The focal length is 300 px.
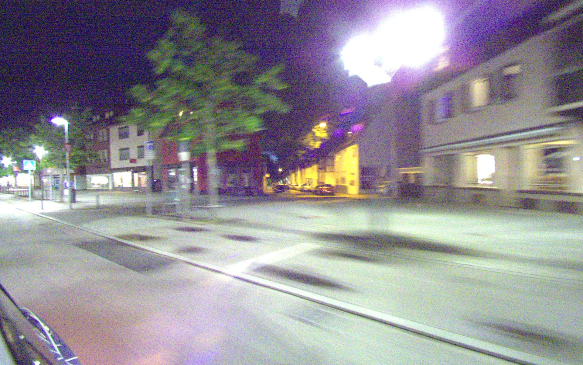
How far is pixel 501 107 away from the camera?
1341 centimetres

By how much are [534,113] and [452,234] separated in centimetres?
849

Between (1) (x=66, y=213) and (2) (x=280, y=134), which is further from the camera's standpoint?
(2) (x=280, y=134)

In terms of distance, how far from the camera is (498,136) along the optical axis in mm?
13267

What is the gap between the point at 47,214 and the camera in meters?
13.7

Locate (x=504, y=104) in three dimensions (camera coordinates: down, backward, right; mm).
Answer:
(-3252, -13246, 9526)

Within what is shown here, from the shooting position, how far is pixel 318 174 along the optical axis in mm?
63943

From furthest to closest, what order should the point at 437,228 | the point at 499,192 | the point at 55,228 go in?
the point at 499,192, the point at 55,228, the point at 437,228

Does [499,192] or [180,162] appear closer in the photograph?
[499,192]

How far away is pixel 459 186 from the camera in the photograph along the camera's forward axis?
16.4 meters

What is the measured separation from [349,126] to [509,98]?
27474 millimetres

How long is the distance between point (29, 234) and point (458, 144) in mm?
18328

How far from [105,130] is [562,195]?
158 ft

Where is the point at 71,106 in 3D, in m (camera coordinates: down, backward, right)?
(-5.59, -23.36, -16.60)

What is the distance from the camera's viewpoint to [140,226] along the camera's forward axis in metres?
9.69

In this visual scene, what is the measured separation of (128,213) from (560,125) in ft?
55.4

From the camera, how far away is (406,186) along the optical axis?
24458 millimetres

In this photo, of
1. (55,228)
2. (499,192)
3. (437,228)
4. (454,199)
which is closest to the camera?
(437,228)

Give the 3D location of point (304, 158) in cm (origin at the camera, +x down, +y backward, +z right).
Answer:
(-291, -3921, 222)

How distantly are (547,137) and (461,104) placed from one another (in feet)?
17.8

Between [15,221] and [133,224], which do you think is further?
[15,221]

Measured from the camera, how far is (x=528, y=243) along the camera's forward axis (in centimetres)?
587

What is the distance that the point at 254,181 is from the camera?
33480 mm
